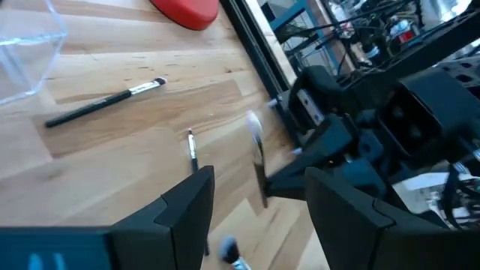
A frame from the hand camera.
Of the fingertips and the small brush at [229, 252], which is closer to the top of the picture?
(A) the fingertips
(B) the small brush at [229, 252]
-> (A) the fingertips
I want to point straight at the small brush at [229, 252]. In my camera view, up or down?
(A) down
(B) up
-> (A) down
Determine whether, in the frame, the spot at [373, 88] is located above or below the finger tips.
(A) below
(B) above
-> (B) above
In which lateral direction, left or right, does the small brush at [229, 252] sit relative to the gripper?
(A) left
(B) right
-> (A) left
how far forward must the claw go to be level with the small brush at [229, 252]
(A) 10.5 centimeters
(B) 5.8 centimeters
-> (A) 10.5 centimeters
